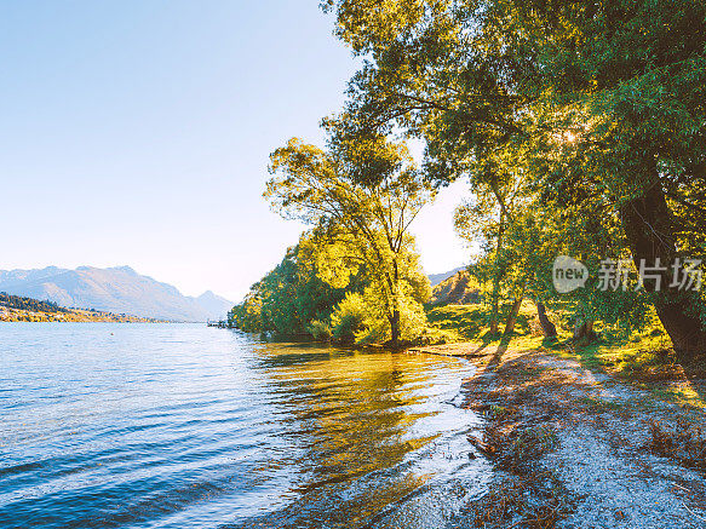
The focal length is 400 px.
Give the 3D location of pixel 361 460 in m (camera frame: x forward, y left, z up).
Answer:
(9.53, -0.18, -4.72)

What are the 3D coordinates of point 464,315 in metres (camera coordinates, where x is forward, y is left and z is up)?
(50.78, -13.83, -6.47)

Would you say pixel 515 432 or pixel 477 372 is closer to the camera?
pixel 515 432

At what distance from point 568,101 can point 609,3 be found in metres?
3.74

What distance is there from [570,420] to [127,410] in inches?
631

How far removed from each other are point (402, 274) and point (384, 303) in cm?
340

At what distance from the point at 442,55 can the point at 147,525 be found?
735 inches

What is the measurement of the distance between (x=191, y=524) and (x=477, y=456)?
20.7 ft

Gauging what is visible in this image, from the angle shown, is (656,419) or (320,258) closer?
(656,419)

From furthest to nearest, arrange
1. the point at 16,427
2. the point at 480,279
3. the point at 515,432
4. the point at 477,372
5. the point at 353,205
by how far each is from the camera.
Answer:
the point at 353,205 → the point at 480,279 → the point at 477,372 → the point at 16,427 → the point at 515,432

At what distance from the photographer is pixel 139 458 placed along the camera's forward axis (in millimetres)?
10351

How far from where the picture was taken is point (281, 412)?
15.0 m

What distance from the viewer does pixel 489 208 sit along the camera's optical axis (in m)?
34.9

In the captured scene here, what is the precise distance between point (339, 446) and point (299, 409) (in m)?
4.88

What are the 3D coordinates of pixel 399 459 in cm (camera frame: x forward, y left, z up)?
(950, -107, -466)

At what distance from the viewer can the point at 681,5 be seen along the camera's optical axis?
10.4m

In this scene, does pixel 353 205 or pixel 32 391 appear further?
pixel 353 205

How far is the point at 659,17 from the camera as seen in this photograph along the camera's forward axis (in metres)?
10.6

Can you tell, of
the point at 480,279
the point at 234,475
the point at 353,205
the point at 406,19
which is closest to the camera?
the point at 234,475

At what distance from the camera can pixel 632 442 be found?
8.52 meters

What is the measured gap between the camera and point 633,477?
6937 millimetres

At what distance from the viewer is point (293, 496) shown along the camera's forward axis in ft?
25.4

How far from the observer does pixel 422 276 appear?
162 feet
